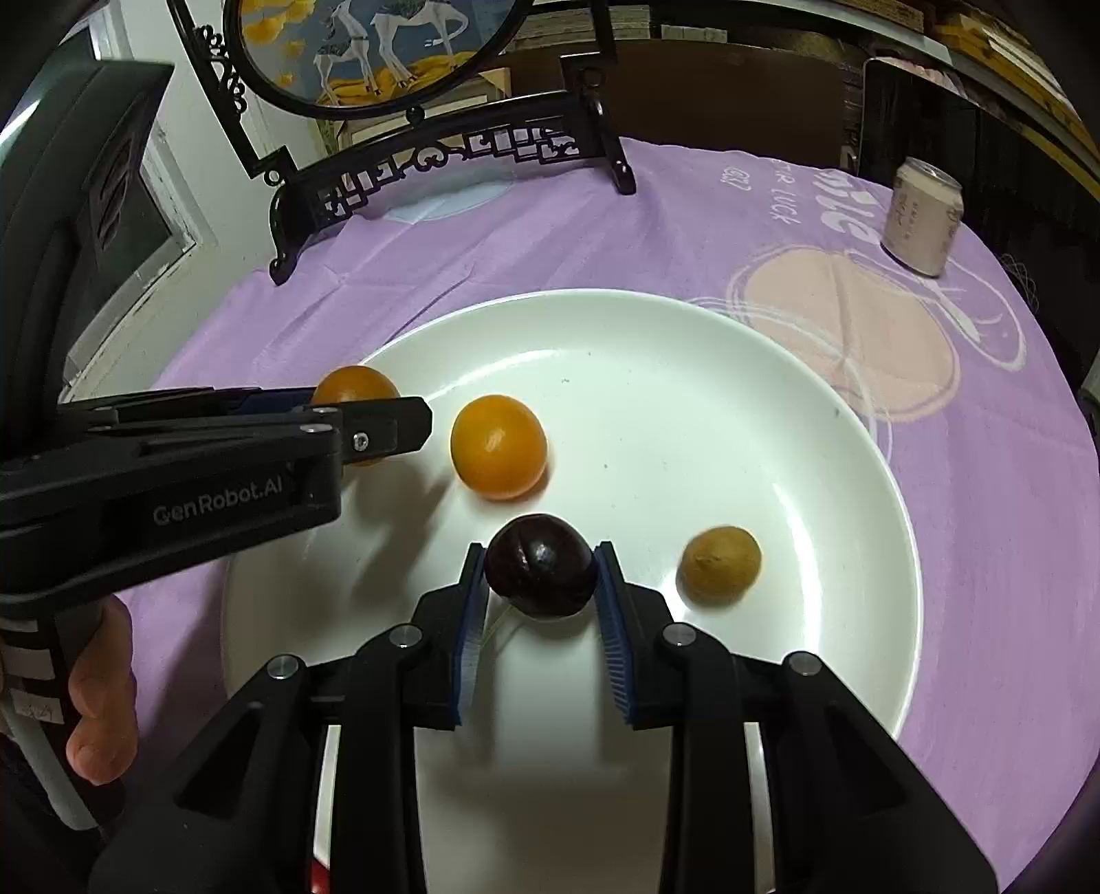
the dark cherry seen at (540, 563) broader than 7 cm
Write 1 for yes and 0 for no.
0
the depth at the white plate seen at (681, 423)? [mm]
170 mm
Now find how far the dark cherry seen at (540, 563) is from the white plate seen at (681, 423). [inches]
3.6 in
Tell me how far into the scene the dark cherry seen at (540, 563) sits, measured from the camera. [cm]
11.2 cm
